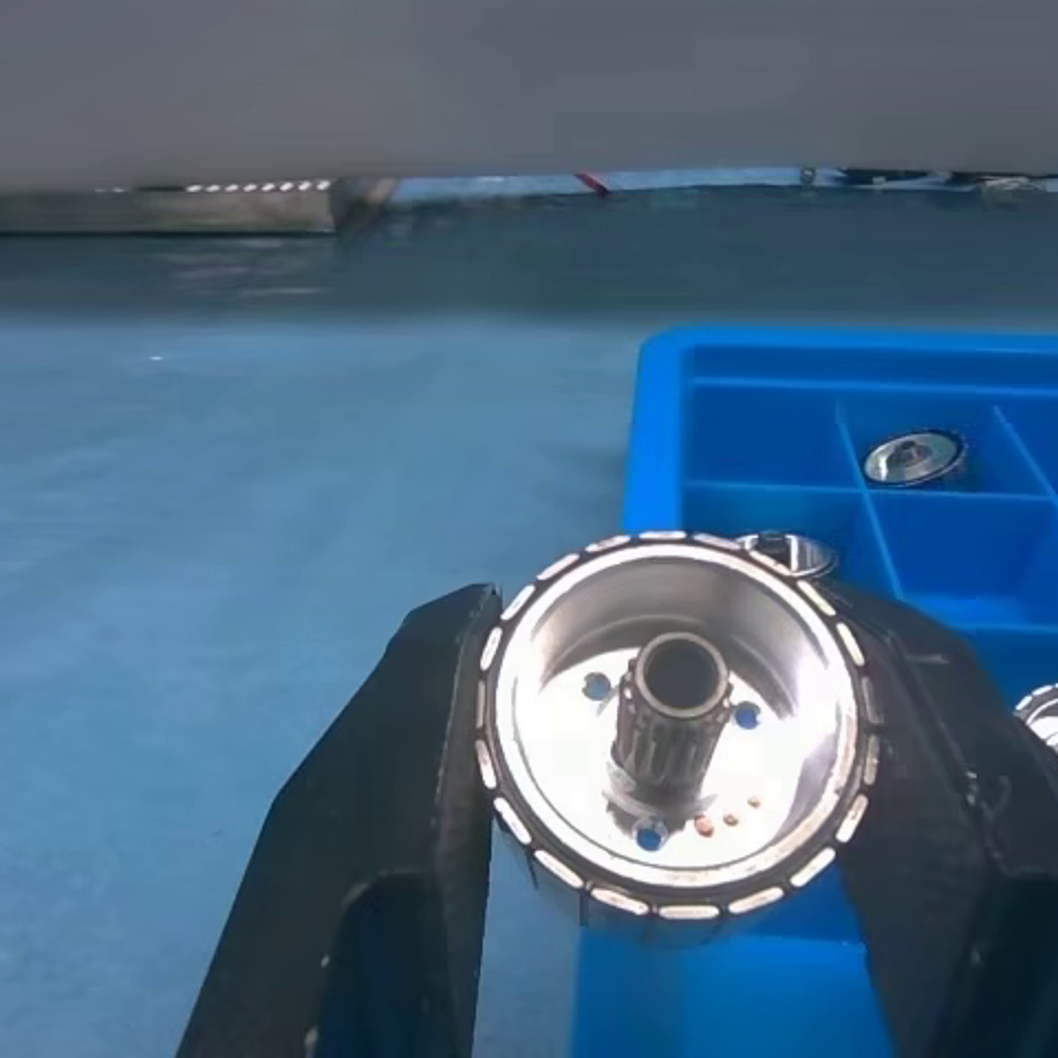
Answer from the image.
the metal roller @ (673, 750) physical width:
3.7 cm.
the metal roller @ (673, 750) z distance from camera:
8.0 cm.
